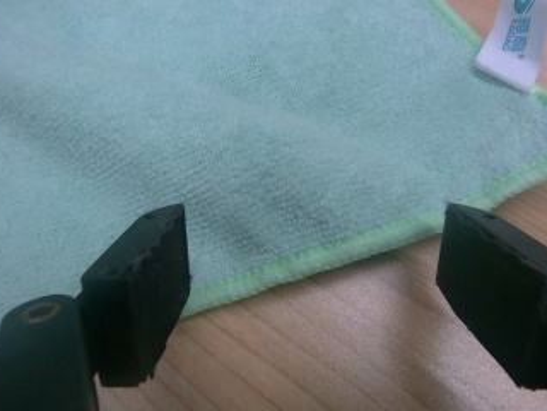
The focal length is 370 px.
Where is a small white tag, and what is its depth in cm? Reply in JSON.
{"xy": [510, 57], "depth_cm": 13.6}
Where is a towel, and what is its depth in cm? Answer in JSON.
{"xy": [303, 115], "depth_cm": 12.6}
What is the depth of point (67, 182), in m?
0.115
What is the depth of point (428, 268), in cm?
11.6
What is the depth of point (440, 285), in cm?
10.9
